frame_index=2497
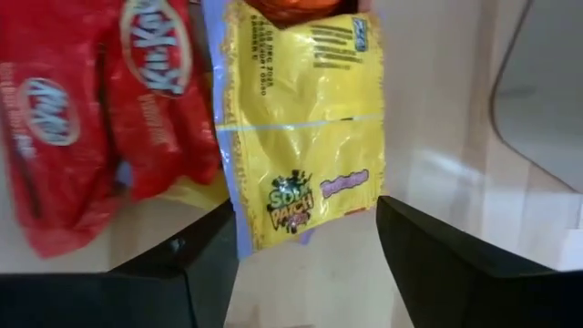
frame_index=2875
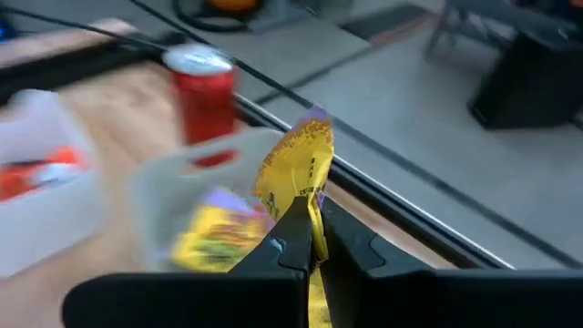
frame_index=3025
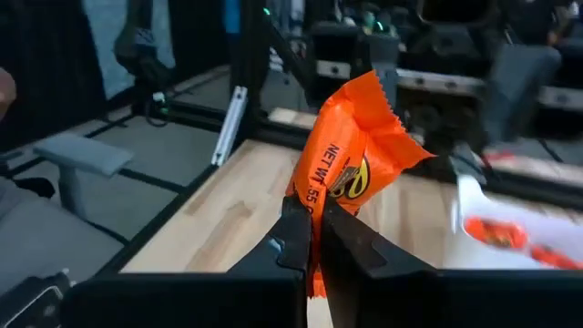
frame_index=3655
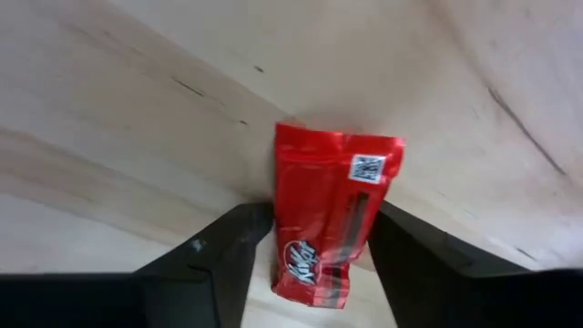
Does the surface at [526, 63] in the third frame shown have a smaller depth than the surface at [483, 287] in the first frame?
Nope.
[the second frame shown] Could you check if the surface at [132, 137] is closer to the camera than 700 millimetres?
Yep.
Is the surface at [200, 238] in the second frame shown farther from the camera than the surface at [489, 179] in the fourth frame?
Yep.
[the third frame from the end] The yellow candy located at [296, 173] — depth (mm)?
Approximately 121 millimetres.
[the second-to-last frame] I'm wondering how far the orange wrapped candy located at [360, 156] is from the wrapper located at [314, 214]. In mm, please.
Approximately 29 millimetres.
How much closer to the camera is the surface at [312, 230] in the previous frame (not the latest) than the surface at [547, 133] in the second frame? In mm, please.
1980 millimetres.
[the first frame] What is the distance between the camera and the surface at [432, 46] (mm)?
Approximately 146 millimetres.
